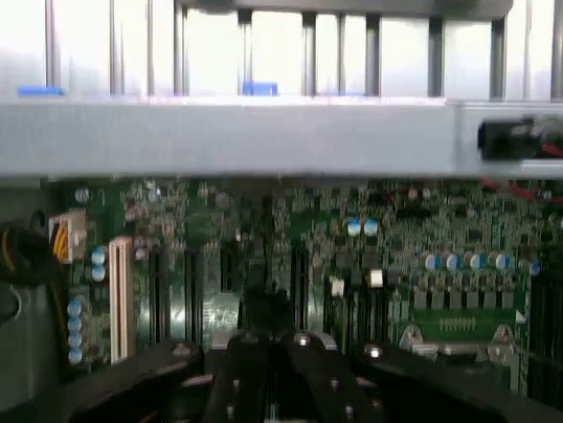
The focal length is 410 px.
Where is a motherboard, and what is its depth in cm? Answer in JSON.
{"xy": [422, 266], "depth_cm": 24.1}
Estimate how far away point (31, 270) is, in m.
0.184
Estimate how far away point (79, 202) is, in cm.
23.8
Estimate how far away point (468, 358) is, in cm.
24.2
